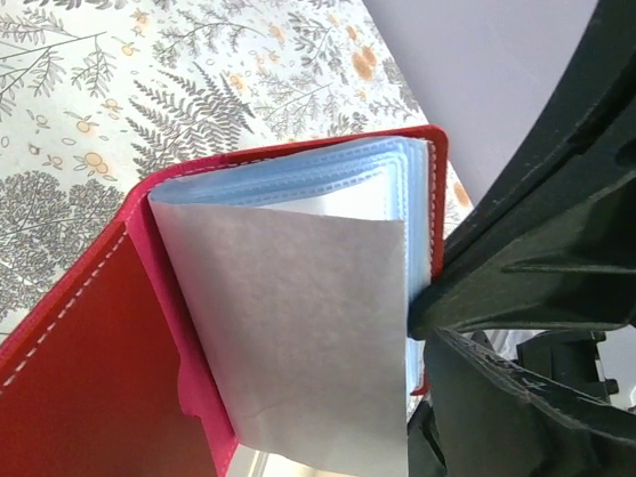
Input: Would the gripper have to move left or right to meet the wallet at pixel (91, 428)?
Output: Left.
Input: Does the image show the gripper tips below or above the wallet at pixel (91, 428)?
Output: Above.
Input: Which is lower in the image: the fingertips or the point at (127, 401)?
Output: The point at (127, 401).
